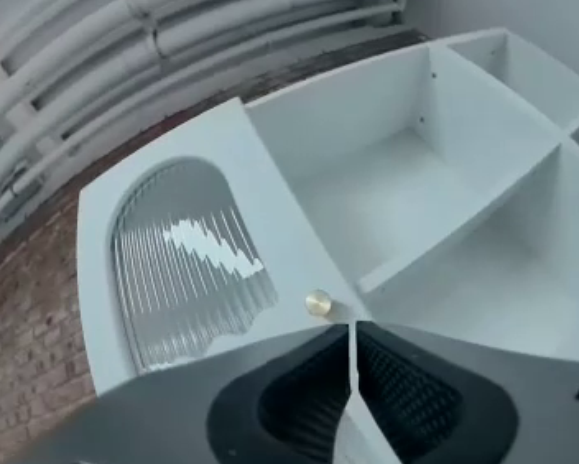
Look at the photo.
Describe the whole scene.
A white cabinet with open compartments has a door with an arched, ribbed translucent panel and a small round brass-coloured knob. Dark gripper fingers reach in from the bottom of the view. Behind the cabinet are pale pipes along a wall and a brown brick-patterned surface.
Please verify whether the lens is less than 10 inches from the knob seen at (318, 301). Return a boolean.
true
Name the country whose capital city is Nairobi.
Kenya
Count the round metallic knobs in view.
One knob
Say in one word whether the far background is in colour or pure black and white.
Colour
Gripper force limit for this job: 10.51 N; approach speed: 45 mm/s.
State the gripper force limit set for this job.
The gripper force limit is 10.51 N.
